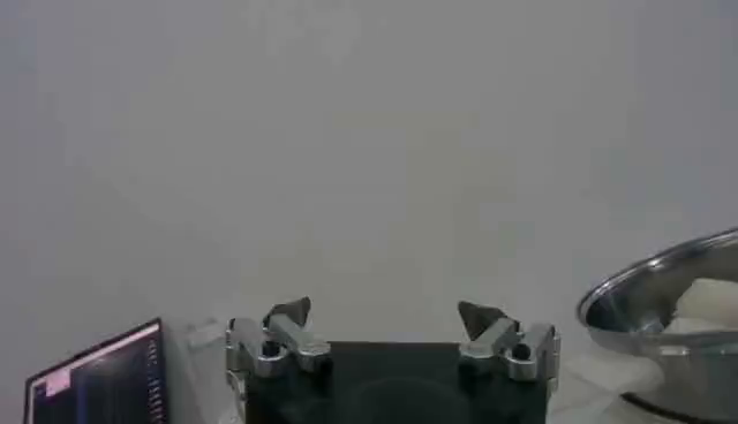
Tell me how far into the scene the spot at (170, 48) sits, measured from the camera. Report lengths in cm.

That's 73.0 centimeters.

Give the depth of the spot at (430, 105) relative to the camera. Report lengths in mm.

That's 677 millimeters.

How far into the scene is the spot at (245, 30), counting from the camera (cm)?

It's 70.7 centimeters away.

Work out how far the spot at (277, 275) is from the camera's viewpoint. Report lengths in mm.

The depth is 732 millimeters.

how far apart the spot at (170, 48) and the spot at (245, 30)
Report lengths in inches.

Best guess: 6.1 inches.

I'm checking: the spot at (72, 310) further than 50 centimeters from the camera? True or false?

true

